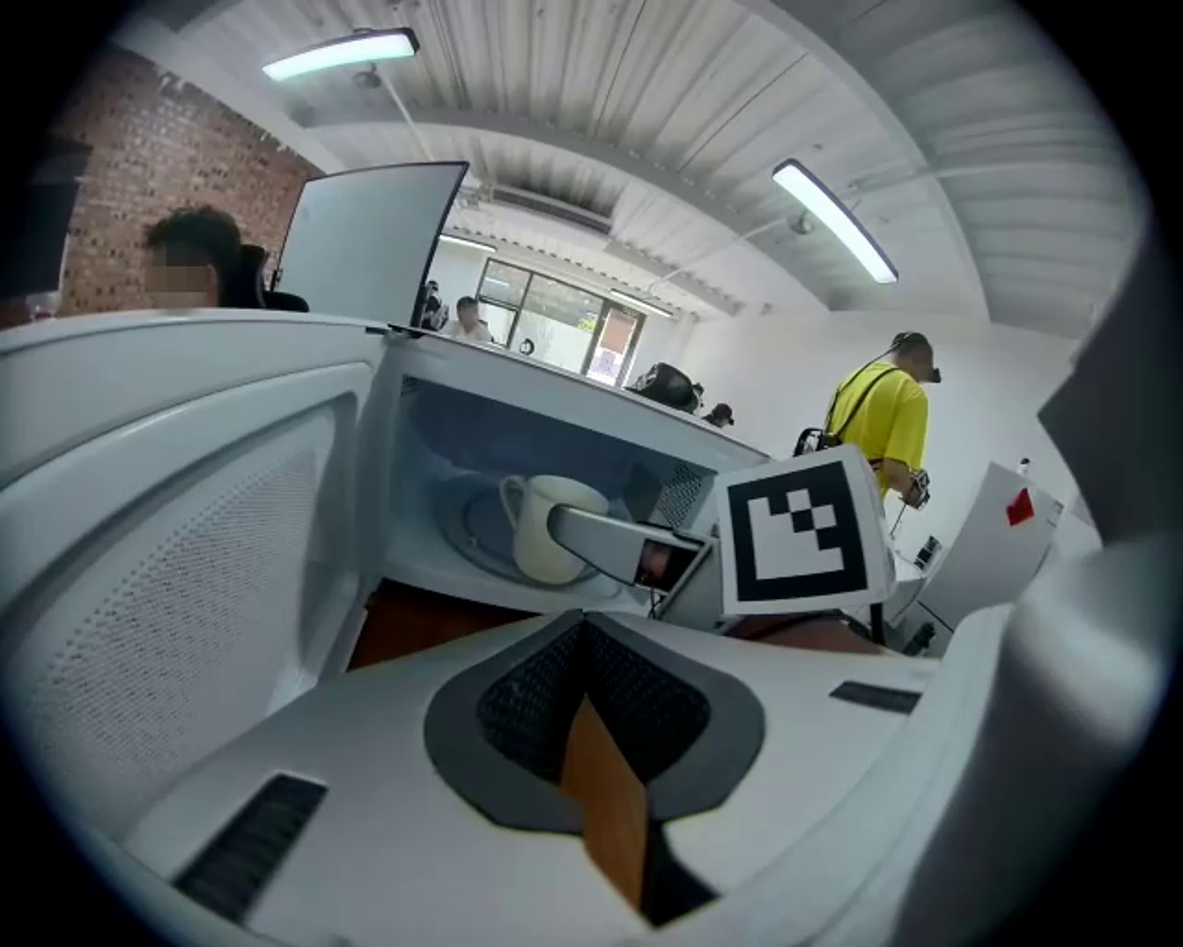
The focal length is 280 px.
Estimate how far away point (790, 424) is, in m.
2.788
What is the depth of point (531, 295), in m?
4.352
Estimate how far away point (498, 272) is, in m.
4.119
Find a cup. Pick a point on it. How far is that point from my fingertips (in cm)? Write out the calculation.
Where the fingertips would meet: at (605, 596), depth ≈ 11.0 cm
Cup: at (540, 557), depth ≈ 27.5 cm
Forward = object depth - fingertip depth = 27.5 - 11.0 = 16.5 cm
Right of the fingertips ≈ -5.4 cm
Down from the fingertips ≈ 3.8 cm
Straight-line distance = √(forward² + right² + down²) = √(16.5² + (-5.4)² + 3.8²) = 17.8 cm
